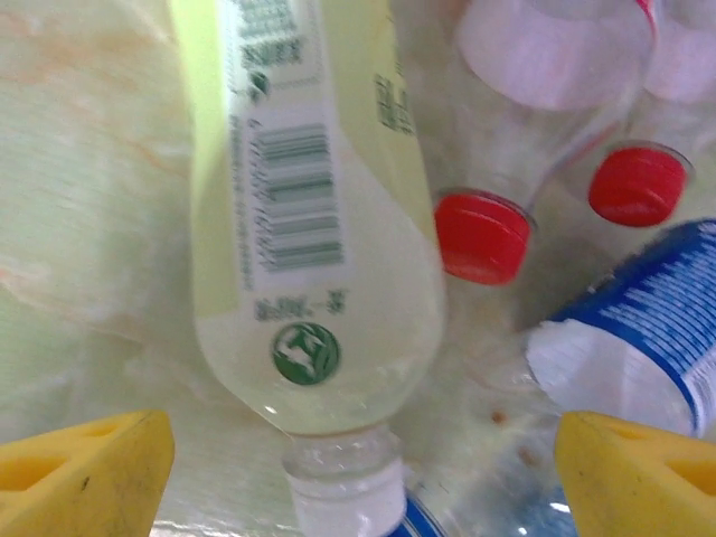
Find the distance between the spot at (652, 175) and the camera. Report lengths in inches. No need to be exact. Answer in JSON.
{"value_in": 6}

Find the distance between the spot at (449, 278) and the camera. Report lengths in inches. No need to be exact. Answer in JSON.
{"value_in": 7}

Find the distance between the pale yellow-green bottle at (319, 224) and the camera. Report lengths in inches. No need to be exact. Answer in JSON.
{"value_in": 3}

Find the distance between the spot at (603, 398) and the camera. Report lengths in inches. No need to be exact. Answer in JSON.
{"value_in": 5}

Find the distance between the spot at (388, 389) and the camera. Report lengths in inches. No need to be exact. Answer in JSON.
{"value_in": 4}

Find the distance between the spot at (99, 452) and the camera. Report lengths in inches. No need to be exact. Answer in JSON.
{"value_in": 3}

